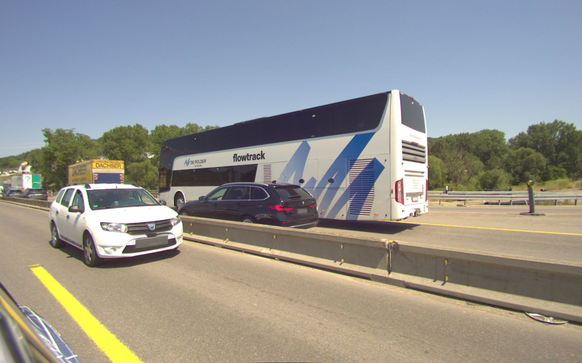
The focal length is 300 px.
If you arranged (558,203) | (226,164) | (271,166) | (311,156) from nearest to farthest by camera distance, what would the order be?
1. (311,156)
2. (271,166)
3. (226,164)
4. (558,203)

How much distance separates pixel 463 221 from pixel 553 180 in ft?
137

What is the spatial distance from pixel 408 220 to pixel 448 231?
151 centimetres

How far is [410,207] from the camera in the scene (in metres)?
7.92

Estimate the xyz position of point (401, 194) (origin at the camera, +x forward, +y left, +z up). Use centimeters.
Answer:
(798, -304, -35)

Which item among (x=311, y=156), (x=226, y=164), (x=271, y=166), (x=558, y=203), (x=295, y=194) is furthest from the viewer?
(x=558, y=203)

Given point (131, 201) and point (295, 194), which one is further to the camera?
point (131, 201)

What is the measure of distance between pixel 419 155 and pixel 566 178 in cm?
4485

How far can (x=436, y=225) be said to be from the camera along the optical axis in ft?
32.5

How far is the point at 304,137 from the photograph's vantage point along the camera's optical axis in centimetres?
1012

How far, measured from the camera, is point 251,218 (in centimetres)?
725

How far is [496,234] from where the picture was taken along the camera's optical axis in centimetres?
790

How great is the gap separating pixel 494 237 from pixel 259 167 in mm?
7611

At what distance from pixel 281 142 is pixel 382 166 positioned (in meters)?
3.84

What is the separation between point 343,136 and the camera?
30.0 ft

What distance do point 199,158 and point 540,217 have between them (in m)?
14.6

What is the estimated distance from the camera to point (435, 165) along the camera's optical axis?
961 cm

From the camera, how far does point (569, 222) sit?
10.0m

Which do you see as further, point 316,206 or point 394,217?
point 394,217

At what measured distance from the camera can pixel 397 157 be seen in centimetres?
809

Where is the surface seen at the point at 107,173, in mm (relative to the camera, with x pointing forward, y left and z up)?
(26243, 15510, 565)

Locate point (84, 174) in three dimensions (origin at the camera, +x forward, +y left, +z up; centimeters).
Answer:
(2678, 1789, 49)
